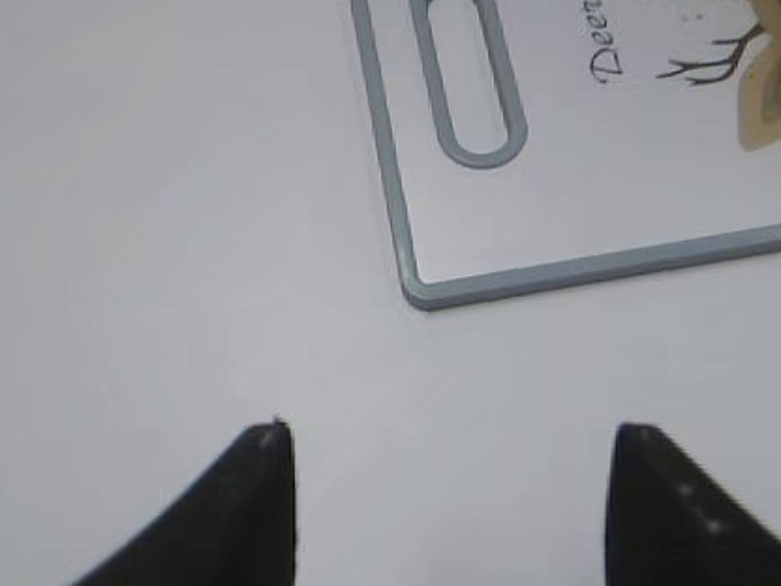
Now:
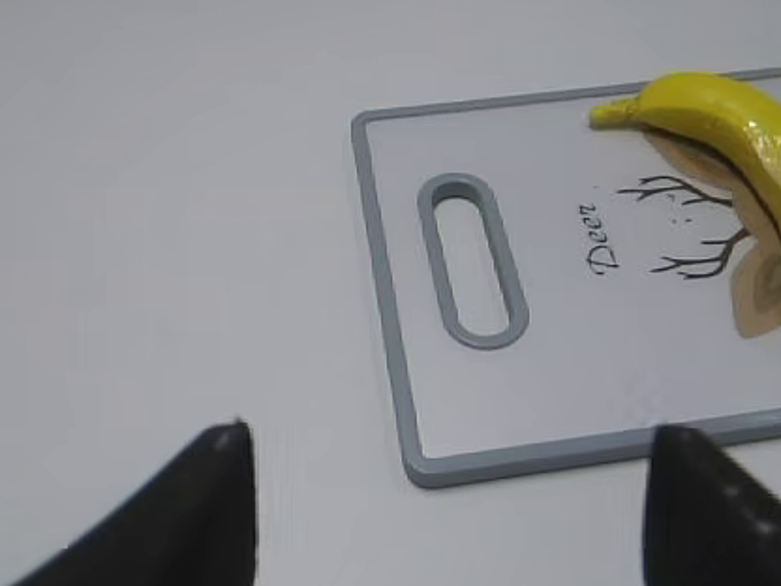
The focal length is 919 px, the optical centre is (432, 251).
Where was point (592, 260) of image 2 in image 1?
[595, 65]
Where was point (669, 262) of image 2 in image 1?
[676, 65]
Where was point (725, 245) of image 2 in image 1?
[737, 44]
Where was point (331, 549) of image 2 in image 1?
[334, 372]
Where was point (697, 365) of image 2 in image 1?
[697, 180]
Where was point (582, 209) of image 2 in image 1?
[587, 5]
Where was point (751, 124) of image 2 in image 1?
out of view
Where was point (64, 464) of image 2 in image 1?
[69, 293]
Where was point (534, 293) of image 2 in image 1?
[533, 105]
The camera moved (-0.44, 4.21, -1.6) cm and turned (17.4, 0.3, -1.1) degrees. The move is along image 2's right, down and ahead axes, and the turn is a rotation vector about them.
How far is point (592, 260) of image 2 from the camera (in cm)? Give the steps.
Same point in image 1: (595, 65)
Lens distortion: small
Corrected for the turn = (595, 65) rotated by (-17.4, -0.3, 1.1) degrees = (589, 350)
Shift in y = 350 - 260 = 90 px
Pixels from centre = 350 - 251 = 99 px
Depth = (focal length × move down - pixels from centre × move ahead) / shift = (919 × 4.21 - 99 × (-1.6)) / 90 = (3868.99 - (-158.4)) / 90 = 4027.39 / 90 = 44.7 cm
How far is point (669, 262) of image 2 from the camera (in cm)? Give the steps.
Same point in image 1: (676, 65)
Lens distortion: small
Corrected for the turn = (676, 65) rotated by (-17.4, -0.3, 1.1) degrees = (668, 352)
Shift in y = 352 - 262 = 90 px
Pixels from centre = 352 - 251 = 101 px
Depth = (focal length × move down - pixels from centre × move ahead) / shift = (919 × 4.21 - 101 × (-1.6)) / 90 = (3868.99 - (-161.6)) / 90 = 4030.59 / 90 = 44.8 cm
